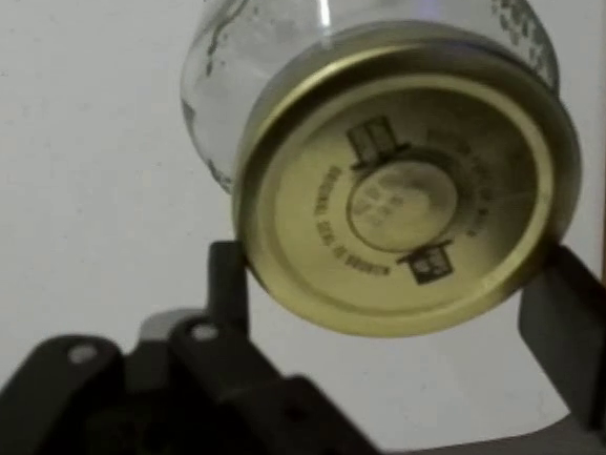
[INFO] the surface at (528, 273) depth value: 16 cm.
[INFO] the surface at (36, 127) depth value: 33 cm.
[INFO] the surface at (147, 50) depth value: 31 cm.
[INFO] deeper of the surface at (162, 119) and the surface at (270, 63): The surface at (162, 119).
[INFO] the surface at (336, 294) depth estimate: 16 cm.
